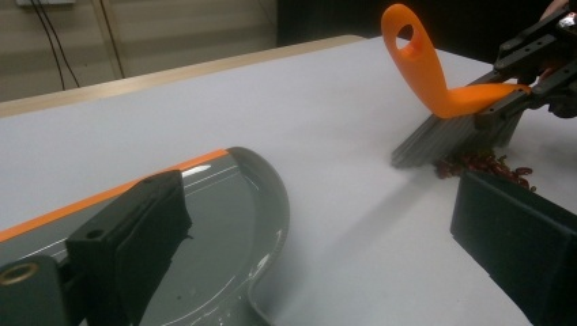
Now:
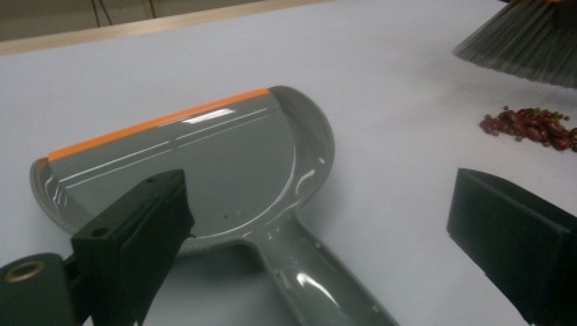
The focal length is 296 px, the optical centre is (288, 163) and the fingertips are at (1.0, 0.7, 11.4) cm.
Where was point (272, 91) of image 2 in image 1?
[230, 152]
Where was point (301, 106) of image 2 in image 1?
[258, 168]
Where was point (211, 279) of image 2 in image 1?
out of view
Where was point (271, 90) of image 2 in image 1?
[229, 151]
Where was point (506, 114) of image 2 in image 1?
[457, 157]
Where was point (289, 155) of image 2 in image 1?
[248, 221]
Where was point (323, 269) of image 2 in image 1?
out of view
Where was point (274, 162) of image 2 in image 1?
[232, 230]
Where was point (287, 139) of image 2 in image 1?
[247, 202]
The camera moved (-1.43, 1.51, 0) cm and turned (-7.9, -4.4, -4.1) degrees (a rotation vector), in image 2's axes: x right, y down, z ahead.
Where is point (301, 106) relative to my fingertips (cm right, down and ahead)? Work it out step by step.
Match in image 1: (258, 168)
Lens distortion: small
Without the rotation = (258, 168) rotated by (7.9, 4.4, 4.1) degrees = (282, 126)
Parallax in y = 126 - 106 = 20 px
Pixels from centre = 126 - 163 = -37 px
Depth = (focal length · move down - pixels from centre · move ahead) / parallax = (296 · 1.51 - (-37) · 0) / 20 = (446.96 - 0) / 20 = 446.96 / 20 = 22.3 cm
Right of the camera = (x - centre x) · depth / focal length = (301 - 288) · 22.3 / 296 = 1.0 cm
Down from the camera = (y - centre y) · depth / focal length = (106 - 163) · 22.3 / 296 = -4.3 cm
From the fingertips = (right, down, depth) - fingertips = (1.0, -4.3, 22.3) - (1.0, 0.7, 11.4) = (0.0, -5.0, 10.9) cm
Between the fingers? no
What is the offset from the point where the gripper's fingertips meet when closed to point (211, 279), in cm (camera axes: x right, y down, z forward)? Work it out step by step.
Match in image 1: out of view, so can't triangulate
Depth by eye ≈ 15.4 cm
Right of the camera = (x - centre x) · depth / focal length = (211 - 288) · 15.4 / 296 = -4.0 cm
Down from the camera = (y - centre y) · depth / focal length = (279 - 163) · 15.4 / 296 = 6.0 cm
From the fingertips = (right, down, depth) - fingertips = (-4.0, 6.0, 15.4) - (1.0, 0.7, 11.4) = (-5.0, 5.3, 4.0) cm
Between the fingers? no
